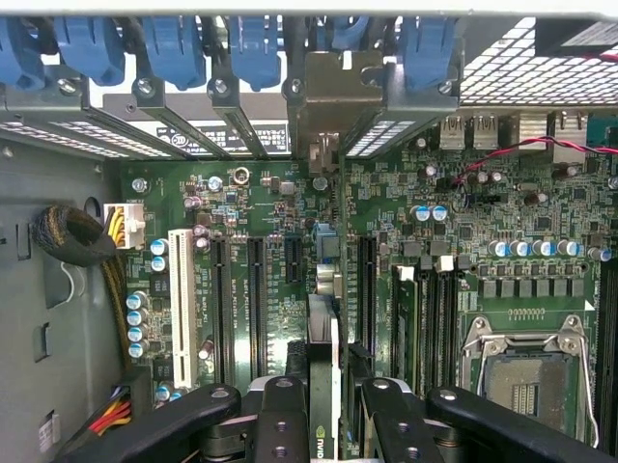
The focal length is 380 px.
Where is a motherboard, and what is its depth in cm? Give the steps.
Location: (458, 270)
Endpoints: (127, 255), (600, 296)
Apparent size = √((600 - 127)² + (296 - 255)²) = 475 px
Physical size ≈ 27.5 cm
Depth = focal length · physical size / apparent size = 380 · 27.5 / 475 = 22.0 cm
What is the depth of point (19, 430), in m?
0.143
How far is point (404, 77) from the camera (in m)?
0.100
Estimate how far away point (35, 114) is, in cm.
10.5
